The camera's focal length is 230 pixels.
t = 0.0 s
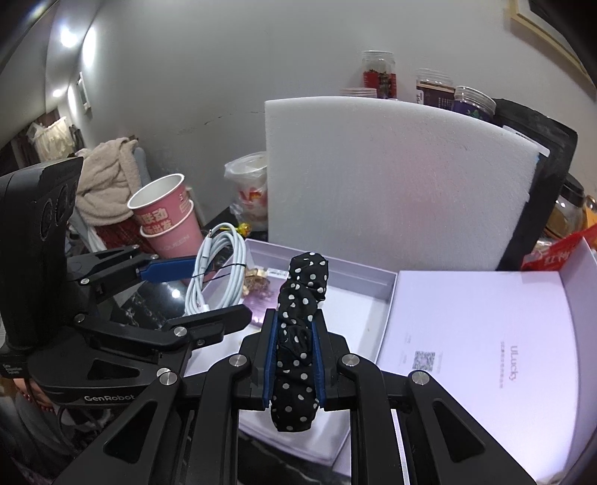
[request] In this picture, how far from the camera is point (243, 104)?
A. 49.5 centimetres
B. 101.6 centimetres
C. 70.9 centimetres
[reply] A. 49.5 centimetres
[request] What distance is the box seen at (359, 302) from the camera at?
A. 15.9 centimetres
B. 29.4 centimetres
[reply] B. 29.4 centimetres
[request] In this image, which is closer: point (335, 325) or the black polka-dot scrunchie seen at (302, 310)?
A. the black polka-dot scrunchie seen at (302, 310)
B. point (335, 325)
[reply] A. the black polka-dot scrunchie seen at (302, 310)
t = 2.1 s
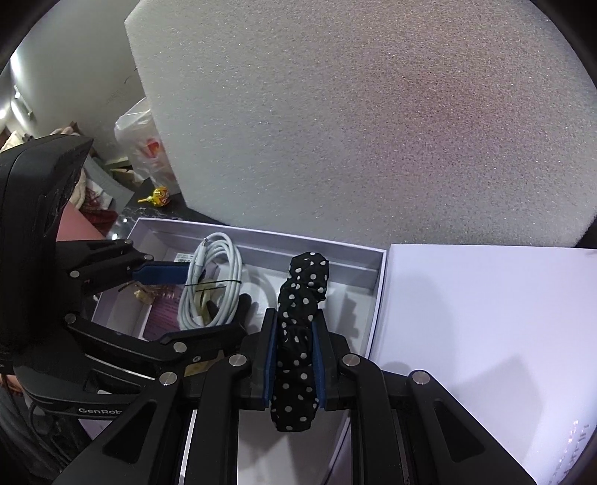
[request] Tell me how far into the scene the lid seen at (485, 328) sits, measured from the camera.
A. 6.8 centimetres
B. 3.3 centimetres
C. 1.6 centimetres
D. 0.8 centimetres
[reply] A. 6.8 centimetres
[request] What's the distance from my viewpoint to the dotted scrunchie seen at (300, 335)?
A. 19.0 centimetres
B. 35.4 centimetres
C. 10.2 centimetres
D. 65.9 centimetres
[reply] C. 10.2 centimetres
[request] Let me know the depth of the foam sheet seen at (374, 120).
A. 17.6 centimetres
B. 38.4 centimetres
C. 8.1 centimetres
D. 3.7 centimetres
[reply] C. 8.1 centimetres
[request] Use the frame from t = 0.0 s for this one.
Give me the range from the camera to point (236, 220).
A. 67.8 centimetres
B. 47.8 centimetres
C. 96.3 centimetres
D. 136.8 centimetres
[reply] B. 47.8 centimetres
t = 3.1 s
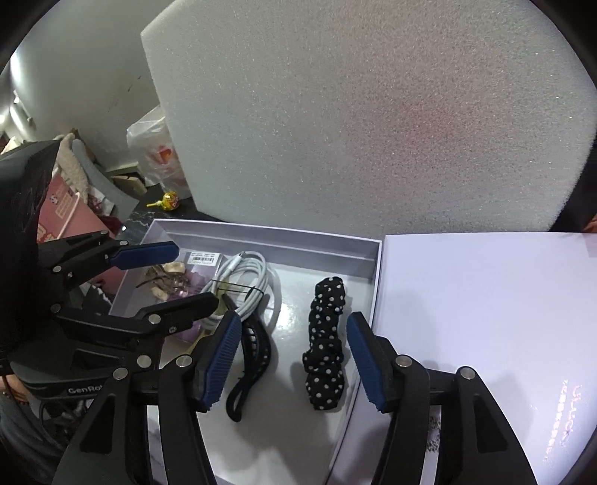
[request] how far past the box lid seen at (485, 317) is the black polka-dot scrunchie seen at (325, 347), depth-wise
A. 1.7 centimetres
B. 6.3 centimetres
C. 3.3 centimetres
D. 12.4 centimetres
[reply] B. 6.3 centimetres
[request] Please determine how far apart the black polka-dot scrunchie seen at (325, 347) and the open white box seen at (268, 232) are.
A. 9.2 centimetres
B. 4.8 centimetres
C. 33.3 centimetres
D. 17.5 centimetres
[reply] A. 9.2 centimetres
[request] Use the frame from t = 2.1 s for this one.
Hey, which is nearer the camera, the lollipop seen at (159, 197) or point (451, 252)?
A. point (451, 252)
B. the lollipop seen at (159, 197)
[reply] A. point (451, 252)
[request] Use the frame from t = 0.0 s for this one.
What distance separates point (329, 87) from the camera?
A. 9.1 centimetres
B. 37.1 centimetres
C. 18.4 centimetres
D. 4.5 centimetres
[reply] B. 37.1 centimetres
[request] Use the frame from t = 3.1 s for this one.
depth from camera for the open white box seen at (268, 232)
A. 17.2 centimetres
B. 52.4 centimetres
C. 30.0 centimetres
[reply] A. 17.2 centimetres
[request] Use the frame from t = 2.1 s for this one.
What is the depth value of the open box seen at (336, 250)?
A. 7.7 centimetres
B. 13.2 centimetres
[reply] B. 13.2 centimetres
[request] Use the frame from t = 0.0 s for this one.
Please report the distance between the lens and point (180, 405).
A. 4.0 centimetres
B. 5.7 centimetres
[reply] B. 5.7 centimetres
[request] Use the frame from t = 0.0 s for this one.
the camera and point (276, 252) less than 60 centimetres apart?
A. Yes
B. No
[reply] A. Yes
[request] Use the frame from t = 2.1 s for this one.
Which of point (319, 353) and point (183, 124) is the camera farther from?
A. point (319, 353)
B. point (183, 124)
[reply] B. point (183, 124)
